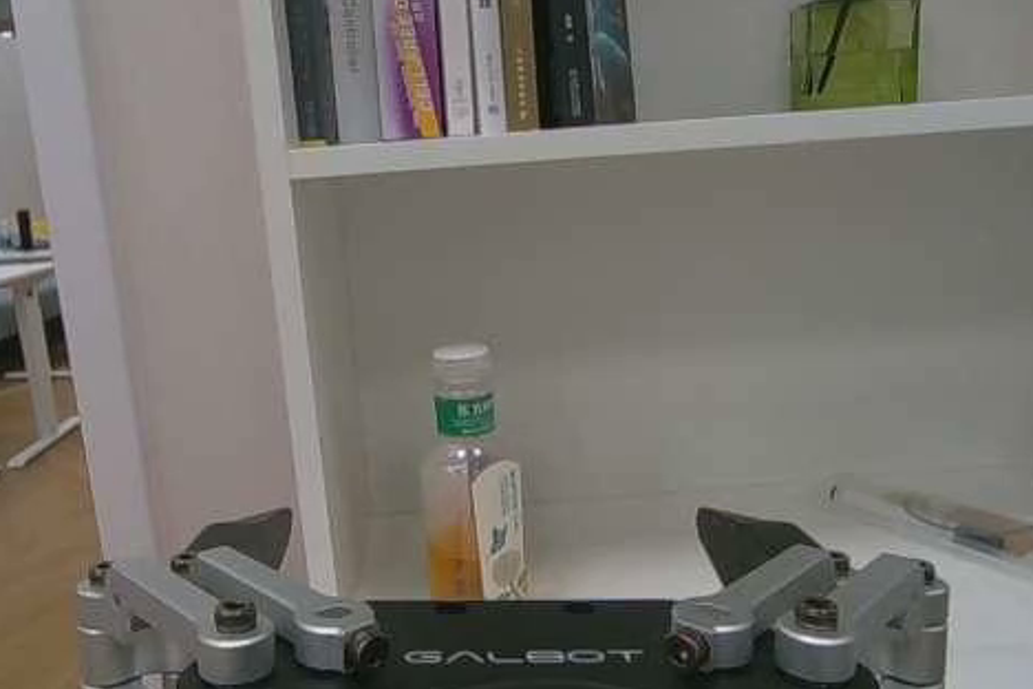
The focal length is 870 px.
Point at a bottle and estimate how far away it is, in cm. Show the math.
Pixel: (471, 484)
Opposite edges: (423, 476), (518, 469)
Apparent size = √((518 - 423)² + (476 - 469)²) = 95 px
True size ≈ 6.5 cm
Depth = focal length × true size / apparent size = 870 × 6.5 / 95 = 59.5 cm
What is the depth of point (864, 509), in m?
0.752
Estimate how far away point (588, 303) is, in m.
0.786
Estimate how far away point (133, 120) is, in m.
0.753
